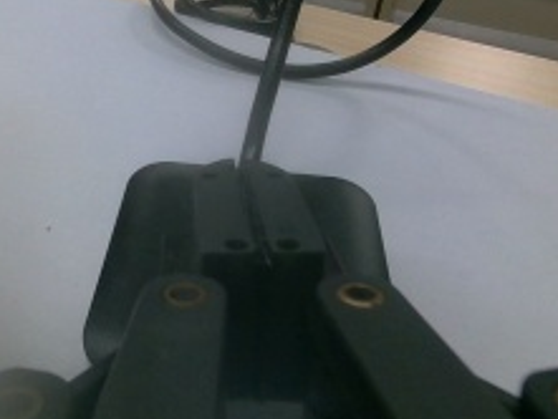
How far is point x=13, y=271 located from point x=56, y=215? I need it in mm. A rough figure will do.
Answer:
Roughly 28 millimetres
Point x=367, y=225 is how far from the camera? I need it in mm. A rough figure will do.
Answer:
Roughly 107 millimetres
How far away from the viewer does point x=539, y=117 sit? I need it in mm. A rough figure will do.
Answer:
Roughly 280 millimetres
